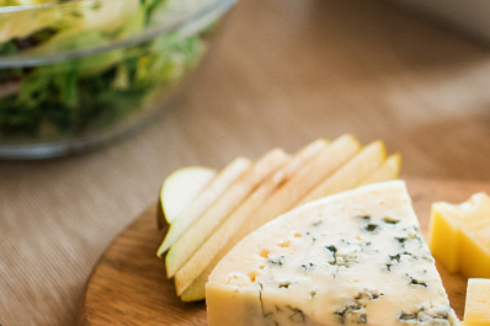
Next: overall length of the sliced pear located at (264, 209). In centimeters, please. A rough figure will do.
10 cm.
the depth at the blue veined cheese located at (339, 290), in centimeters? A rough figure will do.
The blue veined cheese located at (339, 290) sits about 48 cm away.
